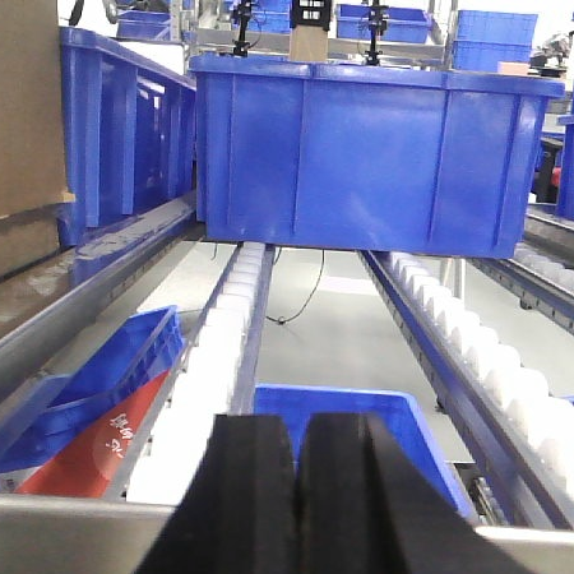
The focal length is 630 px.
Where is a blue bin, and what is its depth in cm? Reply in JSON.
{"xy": [373, 153], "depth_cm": 61.4}
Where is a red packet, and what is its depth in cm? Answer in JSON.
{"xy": [91, 445], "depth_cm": 79.9}
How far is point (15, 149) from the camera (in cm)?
39.5
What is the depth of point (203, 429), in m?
0.261
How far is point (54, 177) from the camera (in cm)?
47.8
